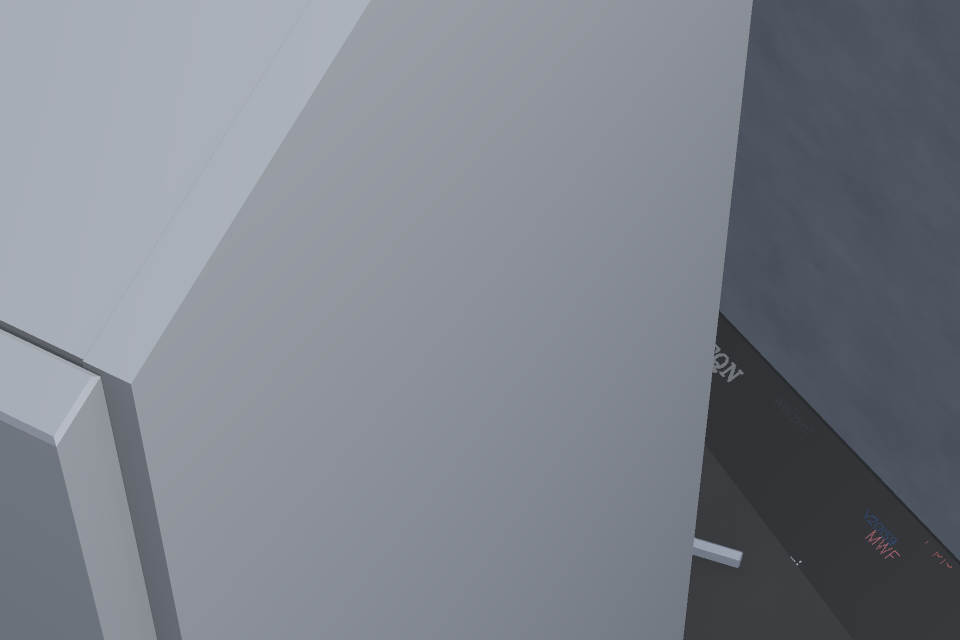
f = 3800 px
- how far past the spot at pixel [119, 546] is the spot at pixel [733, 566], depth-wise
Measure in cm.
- About 73.2 cm further away.
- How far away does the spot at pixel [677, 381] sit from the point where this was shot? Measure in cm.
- The spot at pixel [677, 381] sits about 108.3 cm away.
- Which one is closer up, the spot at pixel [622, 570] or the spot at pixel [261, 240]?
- the spot at pixel [261, 240]
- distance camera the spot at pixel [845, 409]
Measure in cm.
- Close to 222.0 cm.
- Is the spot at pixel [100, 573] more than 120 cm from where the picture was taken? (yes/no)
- no
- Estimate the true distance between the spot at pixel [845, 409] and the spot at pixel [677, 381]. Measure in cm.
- The distance is about 114.9 cm.
